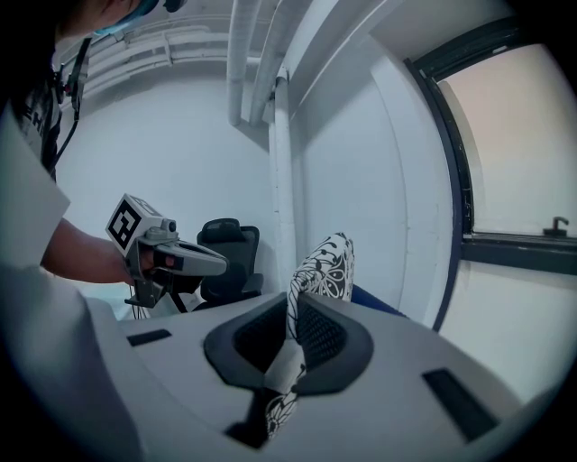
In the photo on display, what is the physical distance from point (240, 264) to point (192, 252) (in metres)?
0.880

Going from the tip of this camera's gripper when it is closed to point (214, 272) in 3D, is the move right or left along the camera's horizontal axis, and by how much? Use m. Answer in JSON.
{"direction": "left", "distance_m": 0.102}

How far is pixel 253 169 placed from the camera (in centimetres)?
119.4

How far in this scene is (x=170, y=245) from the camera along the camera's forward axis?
6.41 inches

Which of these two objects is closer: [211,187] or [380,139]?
[380,139]

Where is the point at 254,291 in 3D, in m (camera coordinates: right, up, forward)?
(-0.163, -0.287, 0.565)

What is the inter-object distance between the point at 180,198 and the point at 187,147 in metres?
0.484

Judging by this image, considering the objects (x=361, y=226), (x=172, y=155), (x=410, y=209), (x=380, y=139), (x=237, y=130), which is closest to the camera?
(x=410, y=209)

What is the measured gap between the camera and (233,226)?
0.967 meters

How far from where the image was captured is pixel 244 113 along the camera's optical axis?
3.447 feet

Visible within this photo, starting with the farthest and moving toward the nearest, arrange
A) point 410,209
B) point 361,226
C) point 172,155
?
point 172,155
point 361,226
point 410,209

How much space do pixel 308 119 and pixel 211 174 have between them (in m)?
0.916

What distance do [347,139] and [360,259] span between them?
539mm

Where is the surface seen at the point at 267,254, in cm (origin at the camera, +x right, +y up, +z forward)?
(-22.8, -25.9, 127.7)

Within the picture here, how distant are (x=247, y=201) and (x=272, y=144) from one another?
54.0 cm

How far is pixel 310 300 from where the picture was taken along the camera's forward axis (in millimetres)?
88

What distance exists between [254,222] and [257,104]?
3.376 ft

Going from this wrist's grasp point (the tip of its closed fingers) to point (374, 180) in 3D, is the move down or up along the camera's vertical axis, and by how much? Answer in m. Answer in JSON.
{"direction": "up", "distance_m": 0.229}

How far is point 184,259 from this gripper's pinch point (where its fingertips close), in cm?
14.0

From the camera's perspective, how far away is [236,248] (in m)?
1.003

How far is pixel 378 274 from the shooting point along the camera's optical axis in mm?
454

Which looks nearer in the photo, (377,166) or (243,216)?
(377,166)

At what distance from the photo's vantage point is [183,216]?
3.246 feet

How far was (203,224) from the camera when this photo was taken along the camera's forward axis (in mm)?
1056

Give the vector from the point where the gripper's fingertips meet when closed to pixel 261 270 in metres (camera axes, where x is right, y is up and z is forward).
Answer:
(-0.283, -0.355, 1.152)

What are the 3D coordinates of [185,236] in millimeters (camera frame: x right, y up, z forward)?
(-917, -78, 1002)

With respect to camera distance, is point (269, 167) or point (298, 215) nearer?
point (298, 215)
